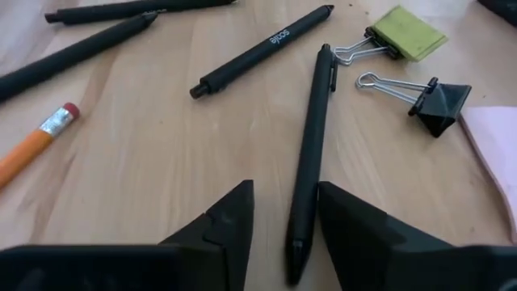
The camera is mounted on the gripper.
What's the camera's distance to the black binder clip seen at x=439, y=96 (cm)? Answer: 12.5 cm
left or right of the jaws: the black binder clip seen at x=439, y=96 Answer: right
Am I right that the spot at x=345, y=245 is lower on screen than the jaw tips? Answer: yes
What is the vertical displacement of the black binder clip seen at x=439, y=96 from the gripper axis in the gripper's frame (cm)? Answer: 3.5 cm up
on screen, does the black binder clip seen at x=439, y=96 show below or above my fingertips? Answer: above
